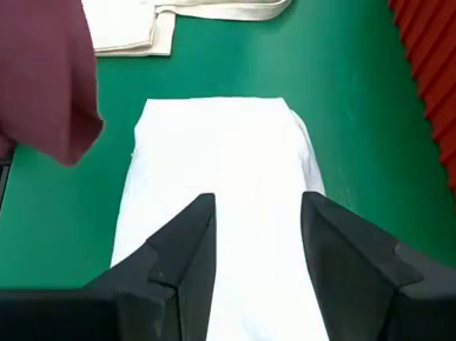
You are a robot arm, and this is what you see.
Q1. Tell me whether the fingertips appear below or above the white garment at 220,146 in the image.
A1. The fingertips appear below the white garment at 220,146 in the image.

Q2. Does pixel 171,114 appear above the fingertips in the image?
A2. Yes.

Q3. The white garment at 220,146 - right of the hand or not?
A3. no

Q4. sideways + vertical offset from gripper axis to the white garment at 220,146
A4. To center the white garment at 220,146 on the tool axis, the gripper moves 0.6 inches left and 3.2 inches down.

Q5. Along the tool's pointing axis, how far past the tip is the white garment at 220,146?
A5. Moving straight along its axis, the tool tip reaches the level of the white garment at 220,146 after 11.6 inches.

